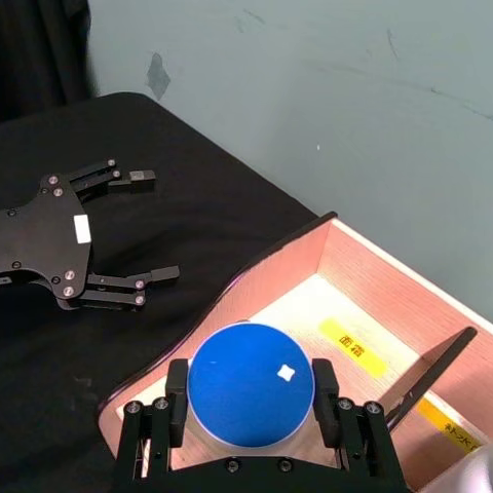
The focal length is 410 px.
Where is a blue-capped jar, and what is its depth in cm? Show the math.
Pixel: (251, 386)
Endpoints: (188, 385), (313, 385)
Size in the image = 313 - 188 = 125 px
Physical size: about 4.6 cm
Depth = focal length * physical size / size in the image = 410 * 4.6 / 125 = 15.1 cm
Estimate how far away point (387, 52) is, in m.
0.35
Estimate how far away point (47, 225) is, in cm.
25.3
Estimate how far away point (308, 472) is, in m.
0.10
